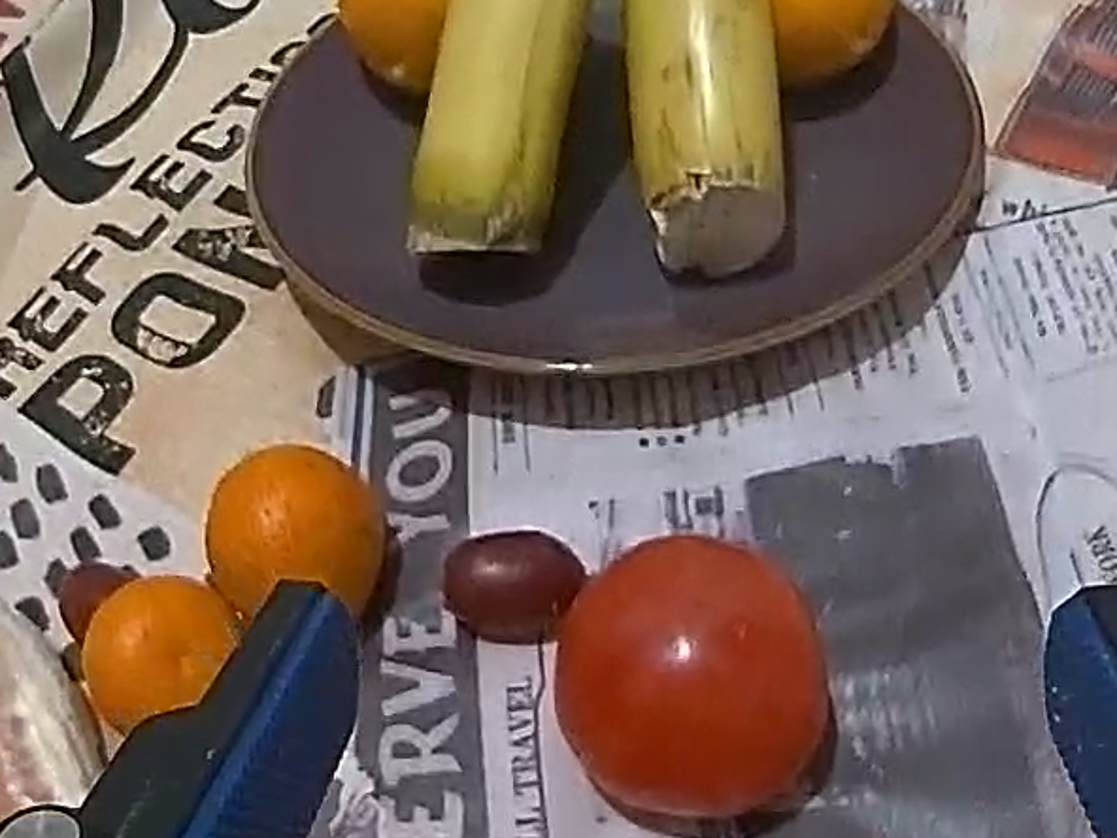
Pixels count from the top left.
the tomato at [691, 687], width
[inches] About 1.8 inches across.
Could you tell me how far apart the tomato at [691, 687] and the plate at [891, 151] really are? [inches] Approximately 6.7 inches.
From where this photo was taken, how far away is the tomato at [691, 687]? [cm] 17.9 centimetres from the camera.
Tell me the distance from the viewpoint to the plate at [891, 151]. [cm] Its depth is about 30.3 centimetres.
